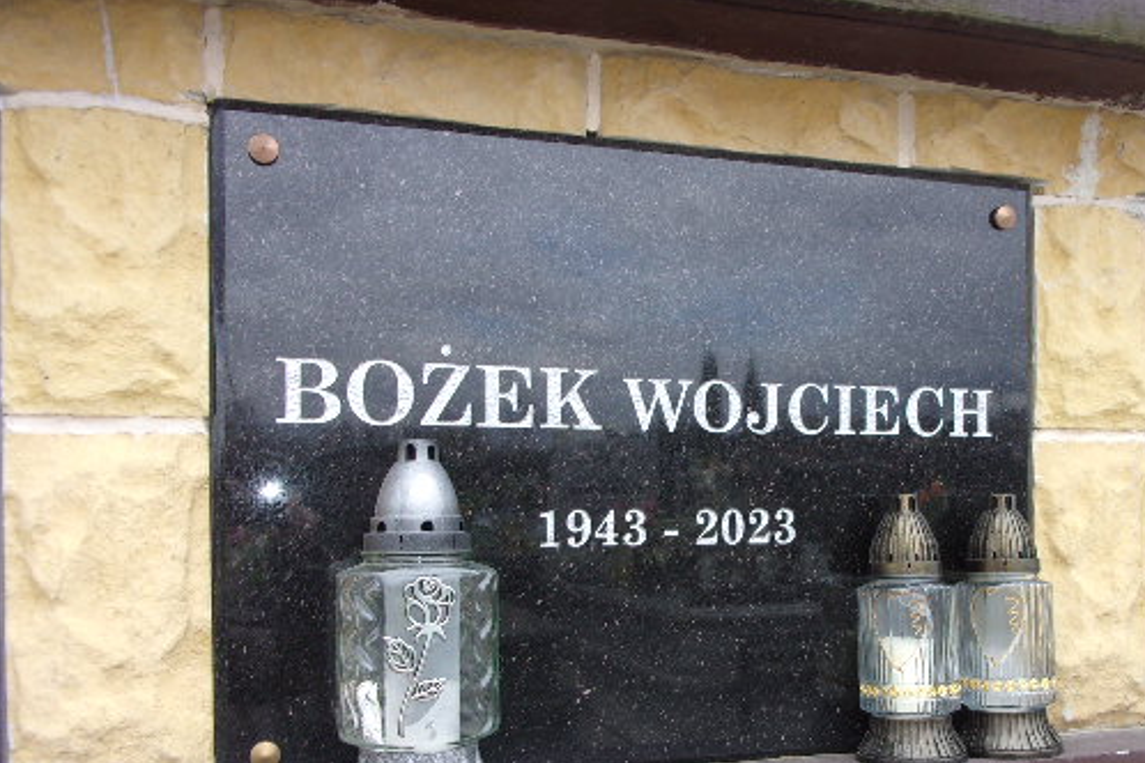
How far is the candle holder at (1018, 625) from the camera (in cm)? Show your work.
Edge pixels: (996, 493), (1014, 758)
Real size ≈ 24.5 cm
Apparent size = √((1014 - 996)² + (758 - 493)²) = 266 px
Focal length ≈ 1190 px
Depth = focal length × real size / apparent size = 1190 × 24.5 / 266 = 109.6 cm
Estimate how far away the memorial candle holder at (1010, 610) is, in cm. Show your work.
Edge pixels: (998, 493), (1013, 758)
Real size ≈ 24.5 cm
Apparent size = √((1013 - 998)² + (758 - 493)²) = 265 px
Depth = focal length × real size / apparent size = 1190 × 24.5 / 265 = 110.0 cm
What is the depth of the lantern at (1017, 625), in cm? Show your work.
Edge pixels: (998, 493), (1014, 758)
Real size ≈ 24.5 cm
Apparent size = √((1014 - 998)² + (758 - 493)²) = 265 px
Depth = focal length × real size / apparent size = 1190 × 24.5 / 265 = 110.0 cm
